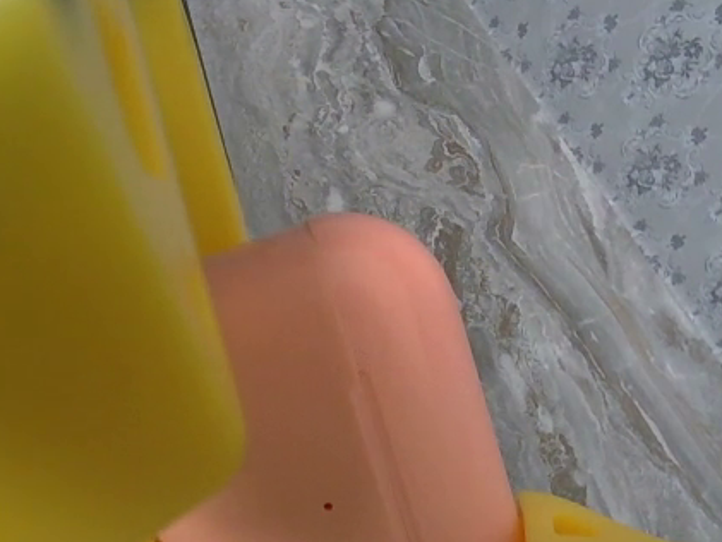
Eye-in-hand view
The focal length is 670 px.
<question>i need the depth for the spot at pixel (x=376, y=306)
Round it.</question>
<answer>Looks like 7 centimetres.</answer>
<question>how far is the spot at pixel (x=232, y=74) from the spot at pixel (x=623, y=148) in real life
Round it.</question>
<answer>Close to 33 centimetres.</answer>
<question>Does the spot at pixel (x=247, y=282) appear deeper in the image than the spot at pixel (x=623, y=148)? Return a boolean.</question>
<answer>False</answer>
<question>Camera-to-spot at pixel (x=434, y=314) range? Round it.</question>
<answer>The depth is 8 centimetres.</answer>
